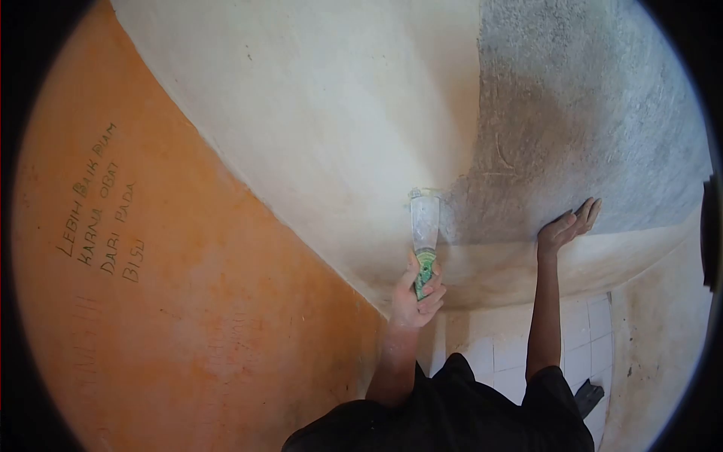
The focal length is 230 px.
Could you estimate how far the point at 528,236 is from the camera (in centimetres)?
39.3

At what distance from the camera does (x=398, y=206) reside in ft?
1.12

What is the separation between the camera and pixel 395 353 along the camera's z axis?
14.25 inches

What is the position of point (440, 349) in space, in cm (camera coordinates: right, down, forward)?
(47.9, 74.6, 130.4)

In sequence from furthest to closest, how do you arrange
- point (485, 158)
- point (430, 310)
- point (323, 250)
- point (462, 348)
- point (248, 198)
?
point (462, 348)
point (323, 250)
point (430, 310)
point (248, 198)
point (485, 158)

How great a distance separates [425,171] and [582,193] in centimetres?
28.5

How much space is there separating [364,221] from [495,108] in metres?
0.27

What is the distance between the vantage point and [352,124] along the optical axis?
214 millimetres

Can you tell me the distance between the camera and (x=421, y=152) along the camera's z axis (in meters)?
0.24

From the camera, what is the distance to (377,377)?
0.38m

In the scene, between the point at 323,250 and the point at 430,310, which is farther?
the point at 323,250

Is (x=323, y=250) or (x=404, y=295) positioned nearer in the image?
(x=404, y=295)

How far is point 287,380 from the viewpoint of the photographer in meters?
0.36

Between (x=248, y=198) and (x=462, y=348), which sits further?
(x=462, y=348)

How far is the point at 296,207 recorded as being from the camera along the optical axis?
35.9 centimetres

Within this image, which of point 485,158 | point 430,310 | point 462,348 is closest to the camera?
point 485,158

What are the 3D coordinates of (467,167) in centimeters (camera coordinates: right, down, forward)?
(12.3, -8.0, 25.5)

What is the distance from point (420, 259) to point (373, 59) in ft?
0.86

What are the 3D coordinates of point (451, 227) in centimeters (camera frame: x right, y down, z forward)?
(15.0, -1.0, 39.1)

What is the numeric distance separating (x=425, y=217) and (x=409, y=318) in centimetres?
15.8

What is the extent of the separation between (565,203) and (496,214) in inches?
5.49

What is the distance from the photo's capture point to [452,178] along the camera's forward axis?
276 millimetres

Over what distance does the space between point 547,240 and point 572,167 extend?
0.19m
